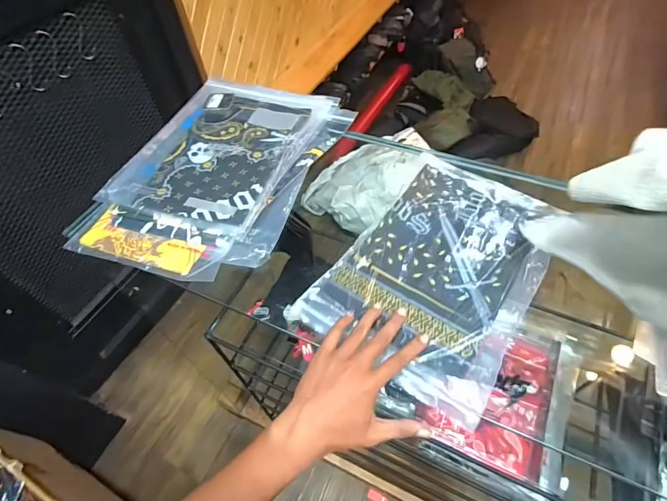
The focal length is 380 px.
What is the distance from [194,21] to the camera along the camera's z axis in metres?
1.31

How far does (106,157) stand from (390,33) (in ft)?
6.32

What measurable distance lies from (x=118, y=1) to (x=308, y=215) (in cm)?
135.4

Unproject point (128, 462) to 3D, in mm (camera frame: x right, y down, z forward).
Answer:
(-791, 818, 1460)

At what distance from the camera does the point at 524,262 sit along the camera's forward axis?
1.642 feet

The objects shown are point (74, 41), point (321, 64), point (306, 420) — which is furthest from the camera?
point (321, 64)

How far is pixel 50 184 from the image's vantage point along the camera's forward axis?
1135 millimetres

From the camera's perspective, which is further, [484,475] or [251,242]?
[484,475]

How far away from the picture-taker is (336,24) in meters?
2.10

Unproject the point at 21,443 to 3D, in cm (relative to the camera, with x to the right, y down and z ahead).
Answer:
(-83.3, 51.4, 101.0)

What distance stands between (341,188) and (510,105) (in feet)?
4.57

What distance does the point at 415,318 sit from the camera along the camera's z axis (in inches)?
18.49

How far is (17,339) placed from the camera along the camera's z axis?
1.14 meters

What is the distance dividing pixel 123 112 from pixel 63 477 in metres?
1.08

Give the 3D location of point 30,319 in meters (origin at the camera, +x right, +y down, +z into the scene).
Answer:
(-0.938, 0.214, 1.172)

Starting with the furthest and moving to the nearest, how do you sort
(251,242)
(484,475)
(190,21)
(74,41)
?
(190,21)
(74,41)
(484,475)
(251,242)

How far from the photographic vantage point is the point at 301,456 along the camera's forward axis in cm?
37.7

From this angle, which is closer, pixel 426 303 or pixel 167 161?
pixel 426 303

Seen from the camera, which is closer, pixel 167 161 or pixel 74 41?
pixel 167 161

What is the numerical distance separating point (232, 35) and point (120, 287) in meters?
1.09

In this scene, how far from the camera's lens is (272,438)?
381 millimetres

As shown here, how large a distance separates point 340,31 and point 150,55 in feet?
4.17

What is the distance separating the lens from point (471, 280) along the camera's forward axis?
1.634ft
